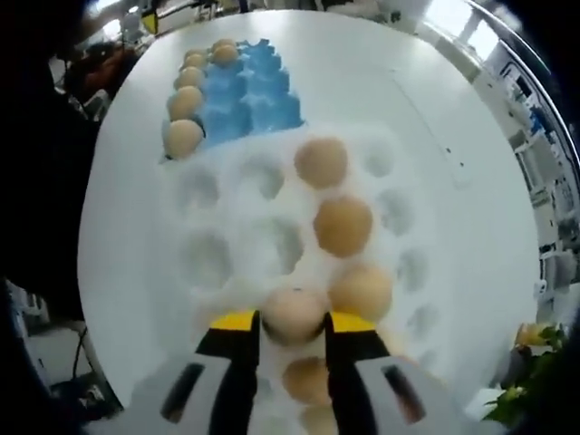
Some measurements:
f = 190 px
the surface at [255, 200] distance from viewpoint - 156 millimeters.
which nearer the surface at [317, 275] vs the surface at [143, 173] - The surface at [317, 275].
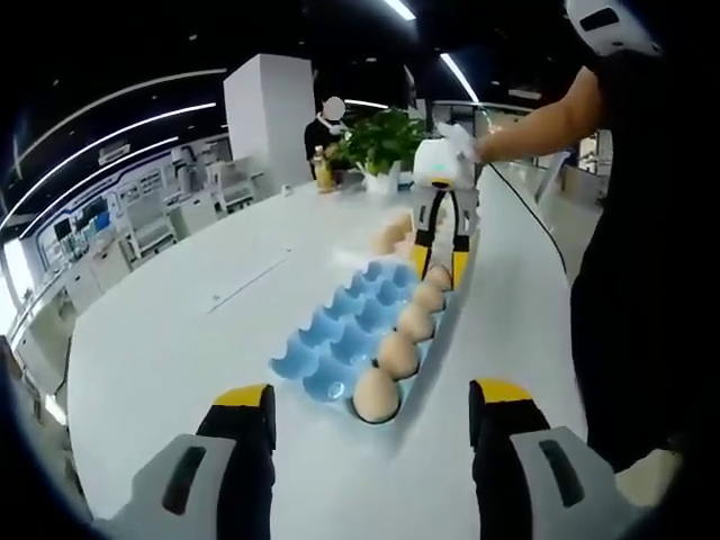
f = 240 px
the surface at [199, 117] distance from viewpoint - 3225 millimeters.
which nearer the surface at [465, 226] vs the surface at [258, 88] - The surface at [465, 226].
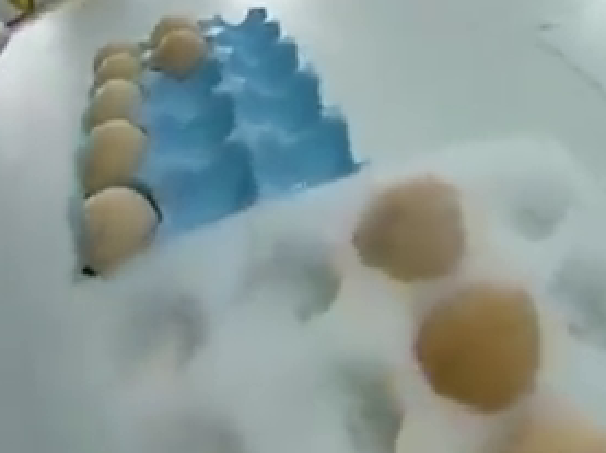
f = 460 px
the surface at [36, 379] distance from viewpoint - 183 millimeters.
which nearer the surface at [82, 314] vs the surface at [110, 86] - The surface at [82, 314].
